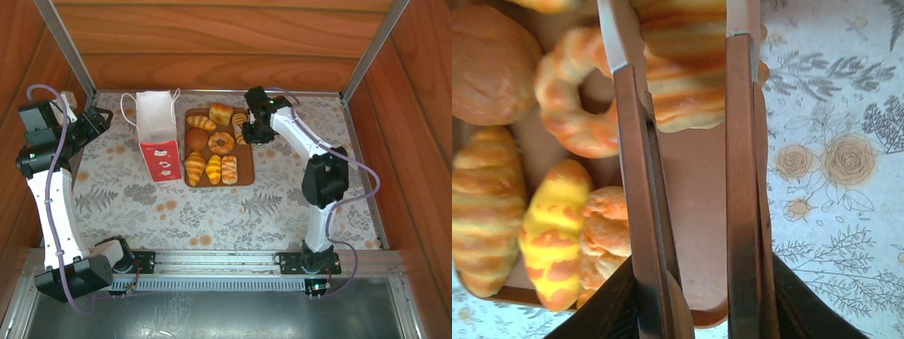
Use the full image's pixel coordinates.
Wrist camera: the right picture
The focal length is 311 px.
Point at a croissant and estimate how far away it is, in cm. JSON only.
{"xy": [478, 208], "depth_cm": 24.3}
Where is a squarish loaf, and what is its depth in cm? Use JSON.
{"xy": [605, 224], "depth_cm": 22.7}
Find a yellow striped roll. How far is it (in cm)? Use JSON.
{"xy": [554, 240], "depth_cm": 24.0}
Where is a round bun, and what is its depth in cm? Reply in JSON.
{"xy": [482, 61], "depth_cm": 22.8}
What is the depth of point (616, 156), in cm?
26.4
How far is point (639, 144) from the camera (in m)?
0.080
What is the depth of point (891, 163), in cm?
23.6
